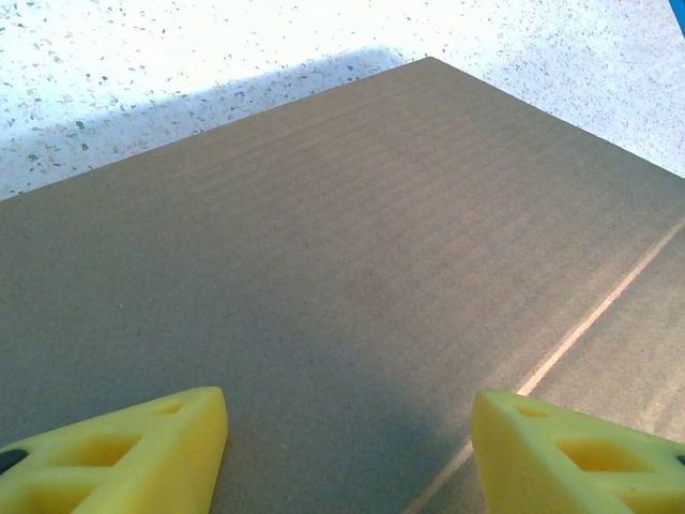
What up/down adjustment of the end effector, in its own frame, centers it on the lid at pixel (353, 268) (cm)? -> 0.9 up
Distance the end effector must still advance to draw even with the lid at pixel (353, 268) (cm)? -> 5.0
